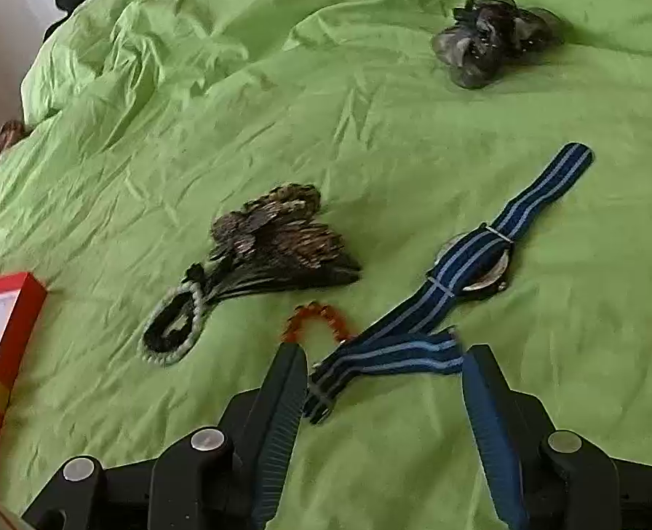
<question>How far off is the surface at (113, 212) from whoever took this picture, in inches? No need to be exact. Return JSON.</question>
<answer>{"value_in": 16}</answer>
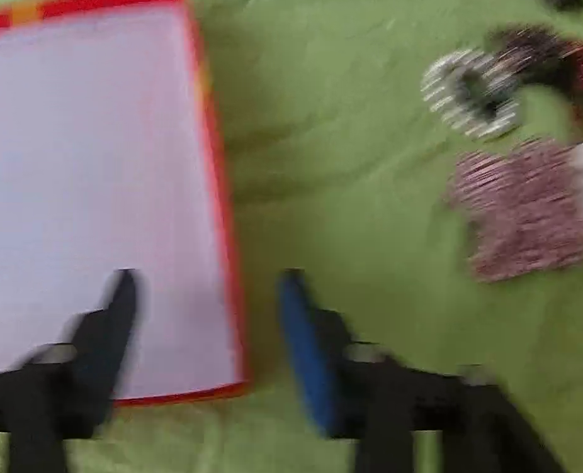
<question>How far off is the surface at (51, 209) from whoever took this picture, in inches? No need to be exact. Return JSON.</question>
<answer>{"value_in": 6}</answer>
